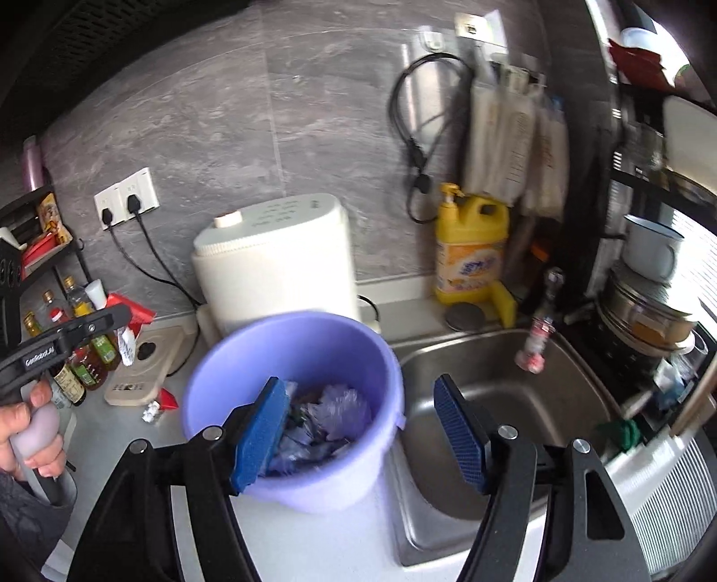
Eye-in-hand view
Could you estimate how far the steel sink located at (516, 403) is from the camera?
49.1 cm
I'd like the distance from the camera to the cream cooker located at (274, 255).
26.9 cm
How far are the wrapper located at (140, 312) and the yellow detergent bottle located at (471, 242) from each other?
48.8 cm
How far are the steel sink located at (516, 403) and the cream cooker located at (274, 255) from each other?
54.1 cm
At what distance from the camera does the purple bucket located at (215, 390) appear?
24.2 cm
